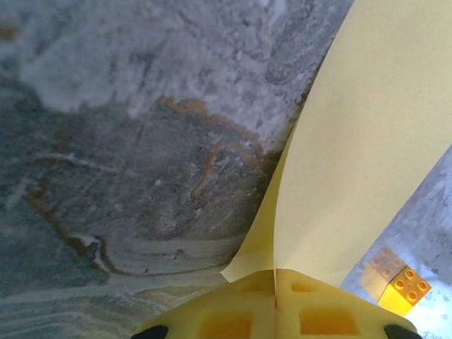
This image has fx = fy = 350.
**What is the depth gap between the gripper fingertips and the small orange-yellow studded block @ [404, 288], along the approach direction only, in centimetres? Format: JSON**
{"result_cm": 20.1}

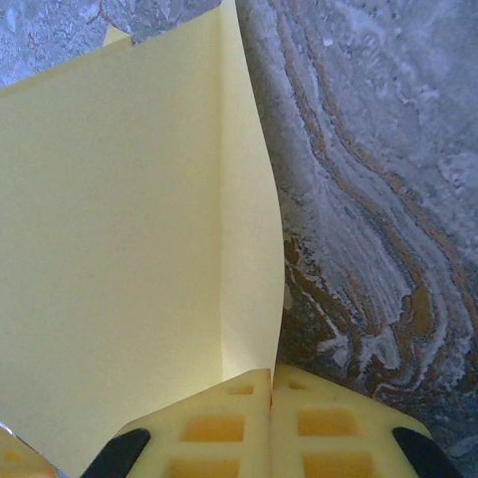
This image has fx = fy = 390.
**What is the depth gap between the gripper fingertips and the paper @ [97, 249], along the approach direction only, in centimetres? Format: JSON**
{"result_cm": 2.1}

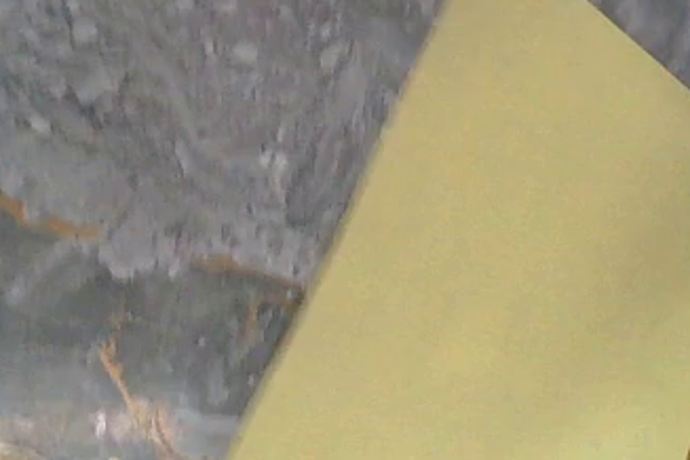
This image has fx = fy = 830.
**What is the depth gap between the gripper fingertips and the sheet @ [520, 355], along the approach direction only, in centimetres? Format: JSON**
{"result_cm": 7.1}

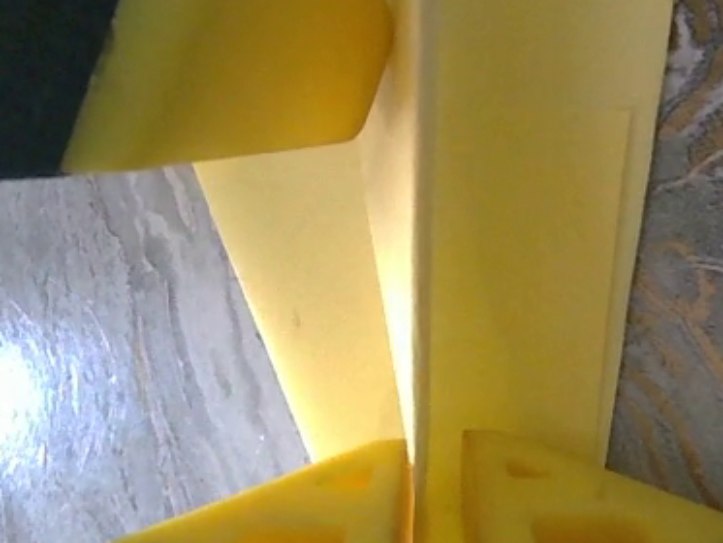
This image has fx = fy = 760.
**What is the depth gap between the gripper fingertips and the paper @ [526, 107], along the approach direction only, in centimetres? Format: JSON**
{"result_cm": 2.2}

